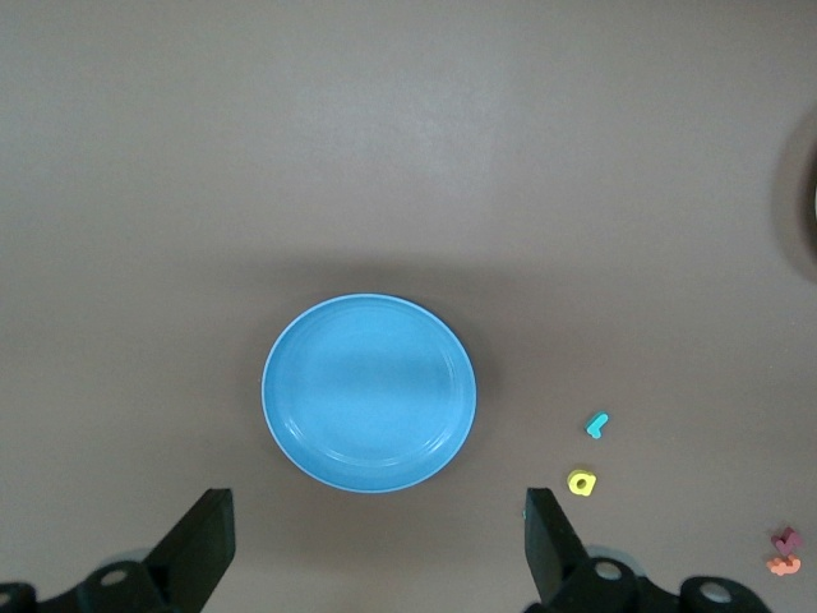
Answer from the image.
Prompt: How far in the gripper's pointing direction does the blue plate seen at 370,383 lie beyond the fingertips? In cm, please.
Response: 31.1 centimeters

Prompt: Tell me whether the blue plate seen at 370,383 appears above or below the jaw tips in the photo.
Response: above

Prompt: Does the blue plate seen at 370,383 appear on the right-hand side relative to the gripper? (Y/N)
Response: N

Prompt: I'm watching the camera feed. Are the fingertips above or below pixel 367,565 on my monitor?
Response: above

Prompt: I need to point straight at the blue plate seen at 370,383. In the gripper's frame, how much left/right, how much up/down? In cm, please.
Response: left by 3.0 centimeters, down by 3.4 centimeters

